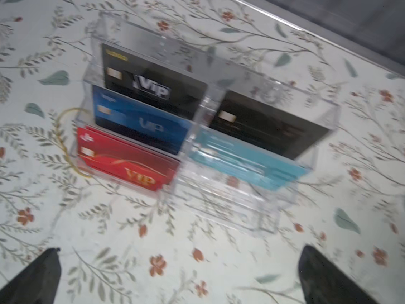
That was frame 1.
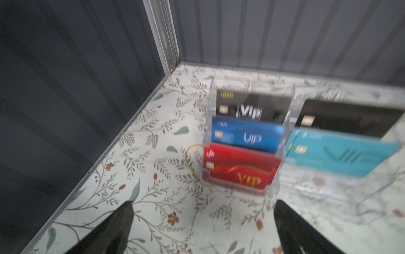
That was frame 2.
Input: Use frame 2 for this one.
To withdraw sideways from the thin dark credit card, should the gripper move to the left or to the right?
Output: left
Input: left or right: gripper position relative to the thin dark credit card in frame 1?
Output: right
